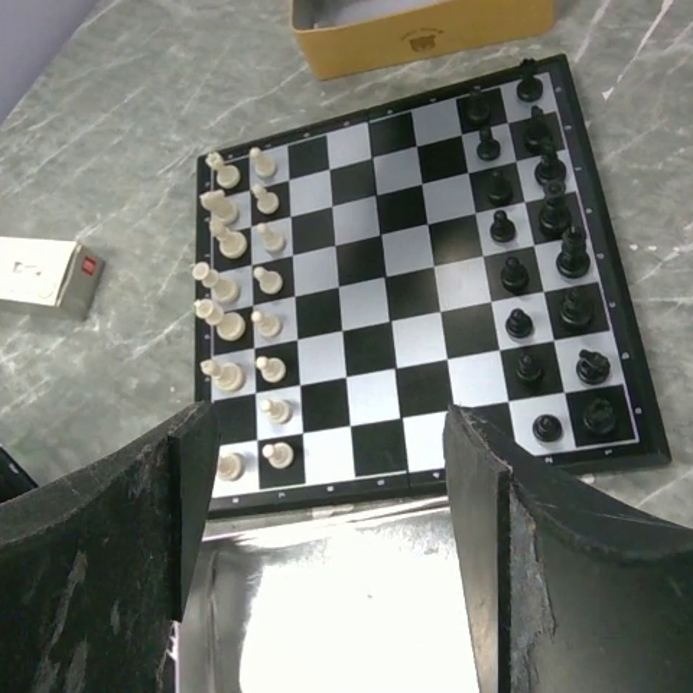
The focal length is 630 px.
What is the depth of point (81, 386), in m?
0.48
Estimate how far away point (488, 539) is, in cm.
9.8
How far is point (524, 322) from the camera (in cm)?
36.5
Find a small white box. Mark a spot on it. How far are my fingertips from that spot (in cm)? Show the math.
Where the fingertips would meet: pixel (329, 422), depth: about 14.9 cm
Small white box: pixel (29, 275), depth: about 48.7 cm
Ahead = object depth - fingertip depth = 48.7 - 14.9 = 33.8 cm
Right of the fingertips: about -24.7 cm
Down from the fingertips: about -7.2 cm
Straight-line distance = sqrt(ahead^2 + right^2 + down^2) = sqrt(33.8^2 + (-24.7)^2 + (-7.2)^2) = 42.5 cm
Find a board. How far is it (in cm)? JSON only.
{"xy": [394, 347], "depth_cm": 39.4}
